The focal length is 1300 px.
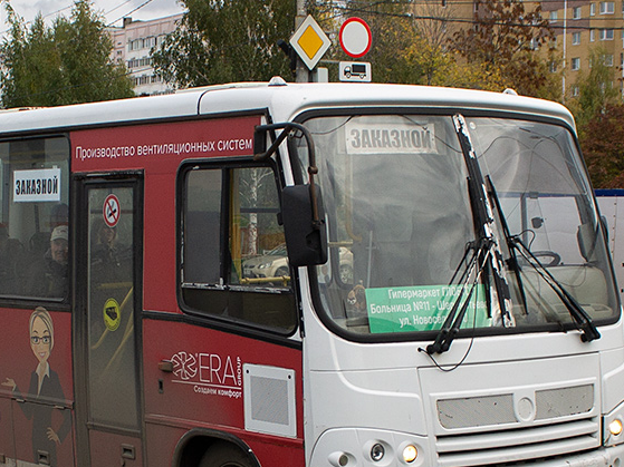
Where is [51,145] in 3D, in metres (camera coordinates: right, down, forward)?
(-1.75, -0.59, 8.67)

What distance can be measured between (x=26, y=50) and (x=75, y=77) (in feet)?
15.8

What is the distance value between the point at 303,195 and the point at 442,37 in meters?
63.9

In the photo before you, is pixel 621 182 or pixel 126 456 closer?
pixel 126 456

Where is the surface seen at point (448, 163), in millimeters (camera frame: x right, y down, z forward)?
(750, -388, 7197)

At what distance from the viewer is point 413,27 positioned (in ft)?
217

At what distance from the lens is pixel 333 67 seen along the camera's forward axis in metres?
23.4

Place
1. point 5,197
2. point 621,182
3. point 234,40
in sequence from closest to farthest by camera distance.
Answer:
point 5,197, point 621,182, point 234,40

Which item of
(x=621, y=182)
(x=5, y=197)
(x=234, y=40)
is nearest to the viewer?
(x=5, y=197)

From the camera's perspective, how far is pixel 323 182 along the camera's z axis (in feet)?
22.3

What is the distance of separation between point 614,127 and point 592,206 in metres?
31.4

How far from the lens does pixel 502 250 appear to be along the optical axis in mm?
7175

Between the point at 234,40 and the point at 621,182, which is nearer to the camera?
the point at 621,182

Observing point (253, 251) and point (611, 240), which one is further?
point (611, 240)

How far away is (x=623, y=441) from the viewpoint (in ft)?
24.6

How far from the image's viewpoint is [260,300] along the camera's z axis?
275 inches

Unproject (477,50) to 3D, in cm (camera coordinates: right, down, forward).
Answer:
(734, -815, 5823)

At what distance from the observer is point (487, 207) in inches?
283

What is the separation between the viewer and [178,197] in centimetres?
755

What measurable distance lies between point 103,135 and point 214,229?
132 centimetres

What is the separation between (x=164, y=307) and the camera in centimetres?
757

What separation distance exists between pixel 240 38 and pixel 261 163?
41735 millimetres

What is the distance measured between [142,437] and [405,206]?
7.26 feet
